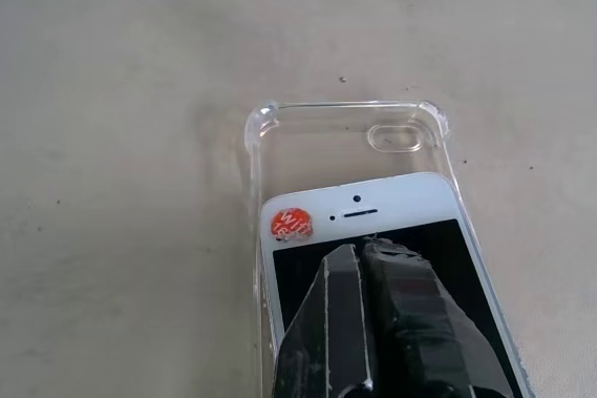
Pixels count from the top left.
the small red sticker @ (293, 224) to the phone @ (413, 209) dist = 3.3 cm.
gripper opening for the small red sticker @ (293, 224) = 1.1 cm.
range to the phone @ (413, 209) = 11.4 cm.
